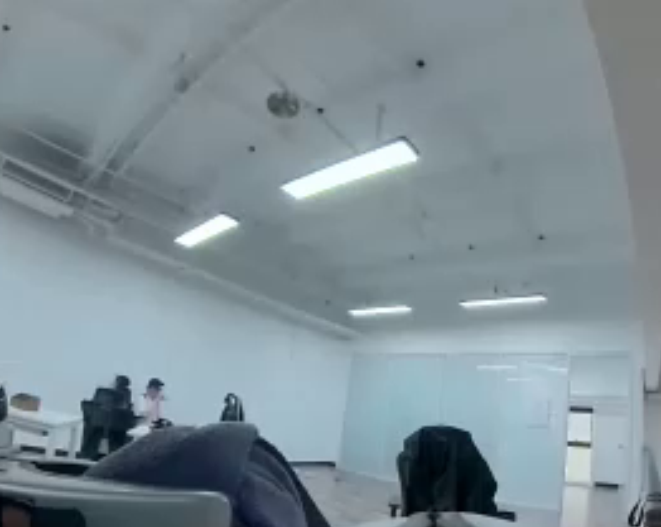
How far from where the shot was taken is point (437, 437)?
6.095ft

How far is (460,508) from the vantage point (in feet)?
5.376

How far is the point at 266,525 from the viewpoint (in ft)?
0.572

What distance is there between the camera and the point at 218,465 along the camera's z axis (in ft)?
0.558

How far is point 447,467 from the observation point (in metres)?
1.772
